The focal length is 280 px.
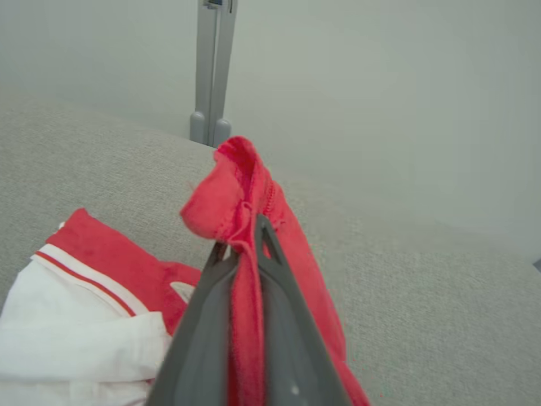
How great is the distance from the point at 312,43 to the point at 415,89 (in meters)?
0.22

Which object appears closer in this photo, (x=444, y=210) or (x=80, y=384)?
(x=80, y=384)

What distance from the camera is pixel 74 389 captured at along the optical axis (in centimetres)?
15.2

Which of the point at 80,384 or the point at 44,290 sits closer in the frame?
the point at 80,384

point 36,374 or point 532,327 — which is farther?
point 532,327

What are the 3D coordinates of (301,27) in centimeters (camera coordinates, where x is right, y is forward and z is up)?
(5.8, 52.7, 32.8)

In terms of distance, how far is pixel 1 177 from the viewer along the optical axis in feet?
0.85

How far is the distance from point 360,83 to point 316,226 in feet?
1.26

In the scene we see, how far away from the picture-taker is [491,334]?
294mm

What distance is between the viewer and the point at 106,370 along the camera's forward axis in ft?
0.52

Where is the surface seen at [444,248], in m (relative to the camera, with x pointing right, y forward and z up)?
(0.213, 0.367, -0.057)

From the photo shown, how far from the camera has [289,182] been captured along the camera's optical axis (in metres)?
0.38

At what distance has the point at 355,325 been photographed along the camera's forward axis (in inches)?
10.05

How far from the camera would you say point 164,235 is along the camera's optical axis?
0.26 metres

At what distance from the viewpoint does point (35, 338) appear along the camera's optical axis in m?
0.16

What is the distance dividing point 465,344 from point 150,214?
32.9cm

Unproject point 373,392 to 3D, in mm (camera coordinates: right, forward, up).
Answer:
(79, 222, -146)

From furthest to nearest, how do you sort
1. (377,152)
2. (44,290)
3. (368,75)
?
(377,152) > (368,75) > (44,290)

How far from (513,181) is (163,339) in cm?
78.7

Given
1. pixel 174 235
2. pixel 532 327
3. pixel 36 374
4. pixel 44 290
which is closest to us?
pixel 36 374

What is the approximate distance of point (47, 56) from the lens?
2.121 ft

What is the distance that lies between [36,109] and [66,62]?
417mm

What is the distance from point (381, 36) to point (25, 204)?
1.957 feet
